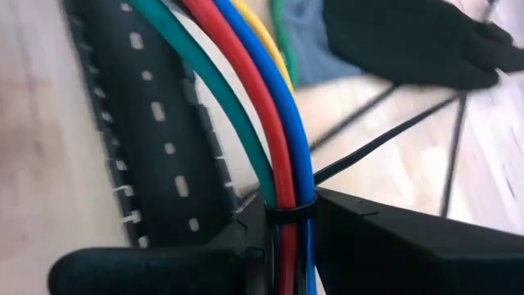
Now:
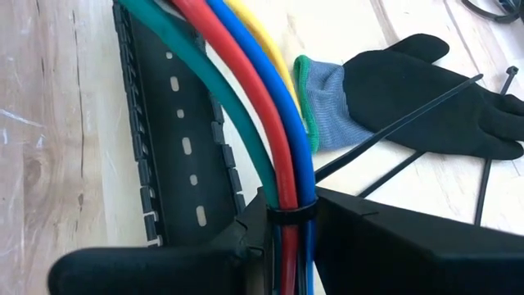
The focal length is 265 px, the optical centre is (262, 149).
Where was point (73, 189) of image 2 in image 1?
[27, 135]
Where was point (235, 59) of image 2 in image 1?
moved
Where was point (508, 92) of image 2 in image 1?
[489, 20]
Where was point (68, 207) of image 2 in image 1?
[24, 155]
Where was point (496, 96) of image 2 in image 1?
[479, 24]
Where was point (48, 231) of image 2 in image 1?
[4, 182]
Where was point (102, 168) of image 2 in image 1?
[59, 111]
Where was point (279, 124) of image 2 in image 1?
on the gripper
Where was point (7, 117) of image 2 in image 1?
out of view
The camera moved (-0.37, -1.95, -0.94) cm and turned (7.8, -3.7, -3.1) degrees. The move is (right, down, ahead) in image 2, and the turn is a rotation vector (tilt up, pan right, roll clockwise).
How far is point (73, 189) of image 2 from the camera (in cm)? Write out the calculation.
Match in image 1: (27, 135)
Lens distortion: small
Corrected for the turn = (27, 135) rotated by (-7.8, 3.7, 3.1) degrees = (56, 159)
Parallax in y = 159 - 189 = -30 px
Pixels from centre = 159 - 149 = 10 px
Depth = (focal length * move down - pixels from centre * move ahead) / parallax = (265 * (-1.95) - 10 * (-0.94)) / (-30) = (-516.75 - (-9.4)) / (-30) = -507.35 / (-30) = 16.9 cm
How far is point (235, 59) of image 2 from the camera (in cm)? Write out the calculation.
Match in image 1: it moved, so can't triangulate
Estimated depth ≈ 6.2 cm
